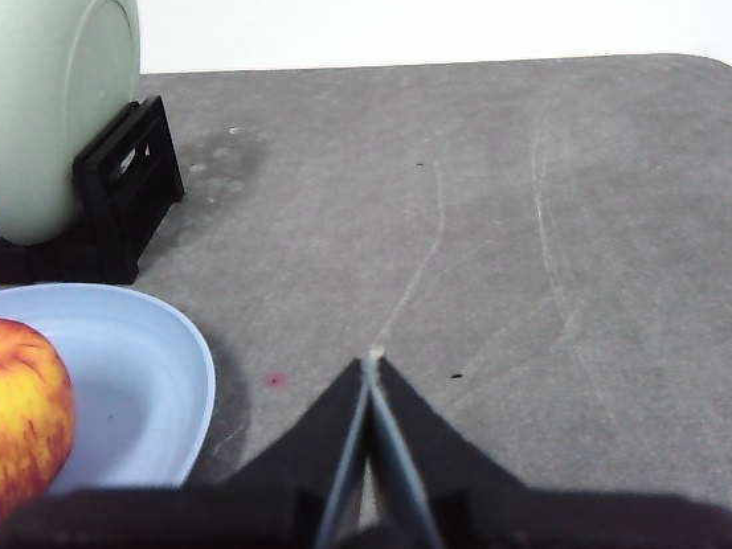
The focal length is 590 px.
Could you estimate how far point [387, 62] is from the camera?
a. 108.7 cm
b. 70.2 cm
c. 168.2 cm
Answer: b.
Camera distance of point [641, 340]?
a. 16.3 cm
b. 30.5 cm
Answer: b.
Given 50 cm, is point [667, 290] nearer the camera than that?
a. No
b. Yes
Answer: b.
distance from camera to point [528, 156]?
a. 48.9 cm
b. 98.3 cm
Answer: a.
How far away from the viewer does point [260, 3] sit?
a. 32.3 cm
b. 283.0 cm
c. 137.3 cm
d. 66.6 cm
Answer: d.
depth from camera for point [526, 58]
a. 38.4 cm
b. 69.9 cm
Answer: b.
